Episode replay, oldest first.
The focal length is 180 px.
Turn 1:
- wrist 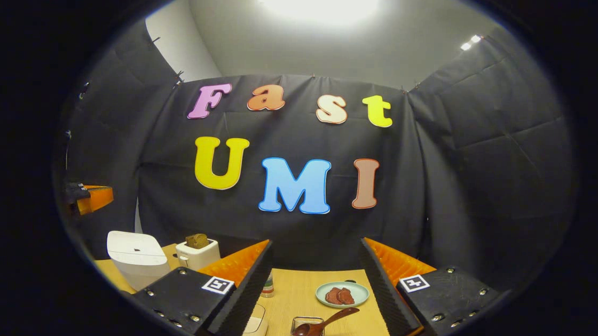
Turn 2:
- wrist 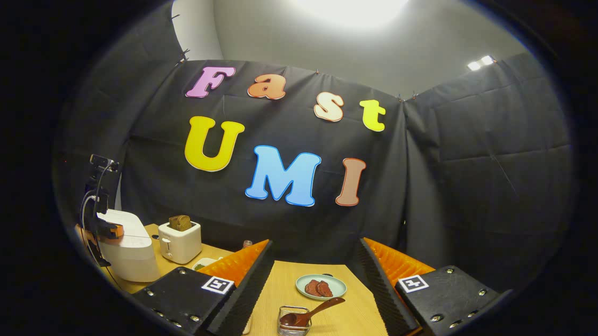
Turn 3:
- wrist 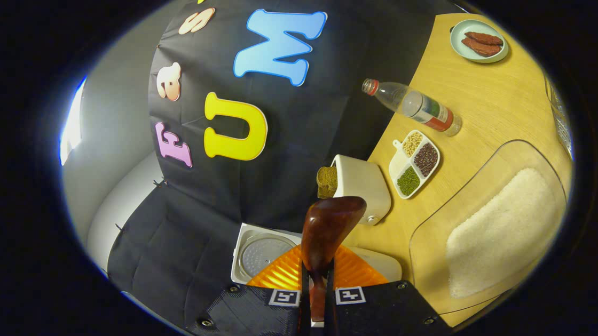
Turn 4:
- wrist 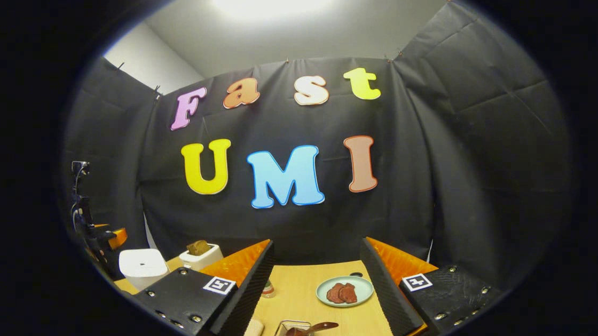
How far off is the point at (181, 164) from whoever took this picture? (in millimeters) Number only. 855
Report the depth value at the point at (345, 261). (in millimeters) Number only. 720
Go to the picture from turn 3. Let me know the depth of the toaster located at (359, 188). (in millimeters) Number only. 424
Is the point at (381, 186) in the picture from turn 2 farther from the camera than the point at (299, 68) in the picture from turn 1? No.
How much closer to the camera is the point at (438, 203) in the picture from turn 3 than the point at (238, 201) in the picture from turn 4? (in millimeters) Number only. 566
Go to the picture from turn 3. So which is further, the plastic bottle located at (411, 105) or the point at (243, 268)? point at (243, 268)
